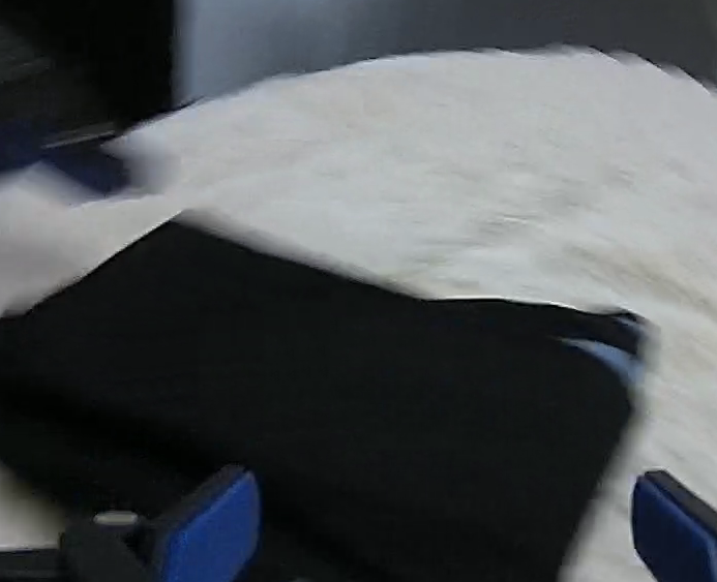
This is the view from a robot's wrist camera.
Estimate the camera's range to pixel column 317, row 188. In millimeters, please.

I'd say 467 mm.

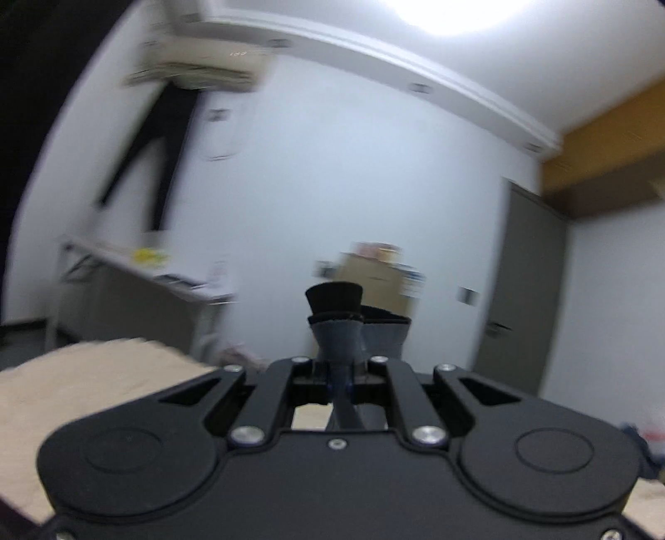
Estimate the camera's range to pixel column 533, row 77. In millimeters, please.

I'd say 1442 mm.

